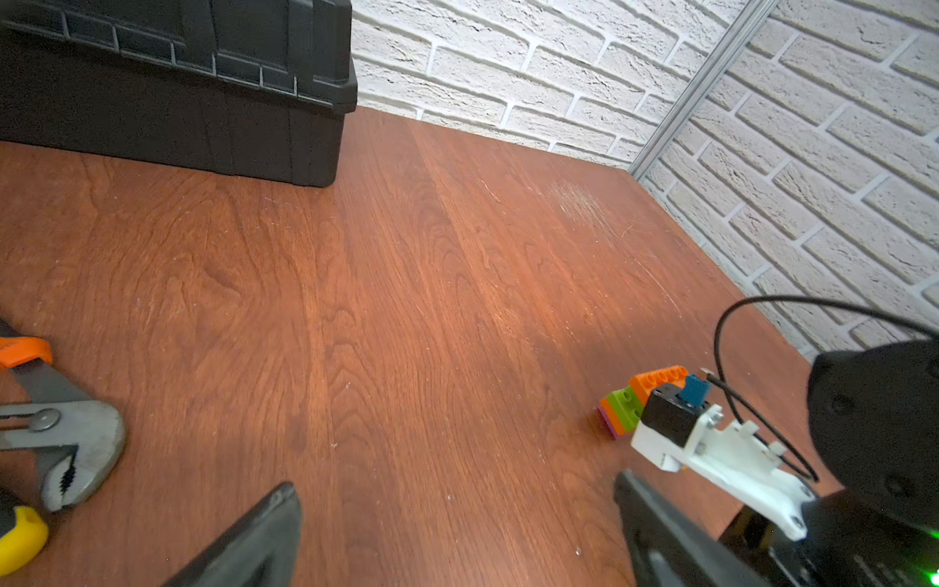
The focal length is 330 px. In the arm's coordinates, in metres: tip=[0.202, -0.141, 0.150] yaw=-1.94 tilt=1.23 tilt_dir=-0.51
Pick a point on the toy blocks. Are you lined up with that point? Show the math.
Toy blocks: pixel (627, 405)
Where the gripper would land if lowered vertically: (374, 557)
Offset right in the picture ≈ 0.199 m
Offset up in the picture ≈ 0.106 m
Picture right, in the arm's axes = (cos(yaw), sin(yaw)) = (cos(-1.94), sin(-1.94)) = (-0.361, -0.933)
Picture up, in the arm's axes = (-sin(yaw), cos(yaw)) = (0.933, -0.361)
Move = offset right × picture right + offset up × picture up = 0.199 × (-0.361, -0.933) + 0.106 × (0.933, -0.361) = (0.027, -0.224) m
New position = tip + move = (0.202, -0.141) + (0.027, -0.224) = (0.229, -0.365) m
Length of the move = √(0.027² + (-0.224)²) = 0.226 m
Lined up (within 0.02 m)? 0.226 ≥ 0.02, so no
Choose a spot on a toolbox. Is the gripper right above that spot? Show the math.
Toolbox: pixel (177, 85)
Where the gripper would land if lowered vertically: (374, 557)
Offset right in the picture ≈ -0.226 m
Offset up in the picture ≈ 0.284 m
Picture right, in the arm's axes = (cos(yaw), sin(yaw)) = (cos(-1.94), sin(-1.94)) = (-0.361, -0.933)
Picture up, in the arm's axes = (-sin(yaw), cos(yaw)) = (0.933, -0.361)
Move = offset right × picture right + offset up × picture up = -0.226 × (-0.361, -0.933) + 0.284 × (0.933, -0.361) = (0.347, 0.108) m
New position = tip + move = (0.202, -0.141) + (0.347, 0.108) = (0.549, -0.033) m
Length of the move = √(0.347² + 0.108²) = 0.363 m
Lined up (within 0.02 m)? 0.363 ≥ 0.02, so no
